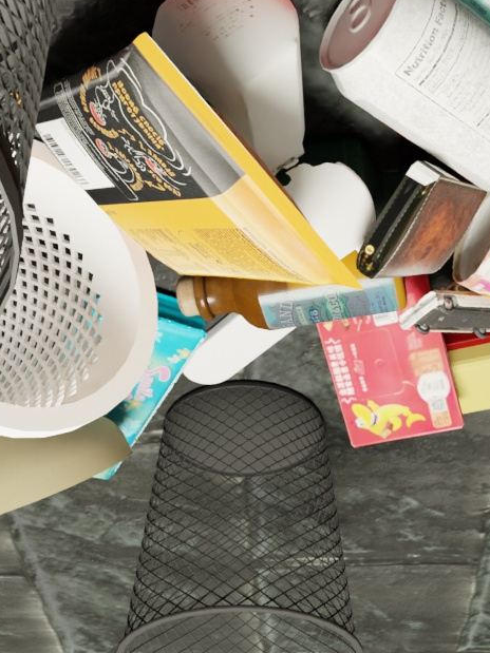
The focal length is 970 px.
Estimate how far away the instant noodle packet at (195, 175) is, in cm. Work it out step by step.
Edge pixels: (135, 38), (355, 287)
Actual span ≈ 18.4 cm
Apparent span = √((355 - 135)² + (287 - 38)²) = 332 px
Distance = focal length · actual span / apparent span = 970 · 18.4 / 332 = 53.8 cm
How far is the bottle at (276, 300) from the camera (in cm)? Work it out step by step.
Edge pixels: (177, 303), (404, 305)
Actual span ≈ 15.8 cm
Apparent span = √((404 - 177)² + (305 - 303)²) = 227 px
Distance = focal length · actual span / apparent span = 970 · 15.8 / 227 = 67.5 cm
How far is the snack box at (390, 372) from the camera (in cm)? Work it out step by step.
Edge pixels: (373, 315), (403, 439)
Actual span ≈ 9.6 cm
Apparent span = √((403 - 373)² + (439 - 315)²) = 128 px
Distance = focal length · actual span / apparent span = 970 · 9.6 / 128 = 72.8 cm
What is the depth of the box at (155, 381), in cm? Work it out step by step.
Edge pixels: (182, 314), (128, 445)
Actual span ≈ 11.5 cm
Apparent span = √((182 - 128)² + (445 - 314)²) = 142 px
Distance = focal length · actual span / apparent span = 970 · 11.5 / 142 = 78.6 cm
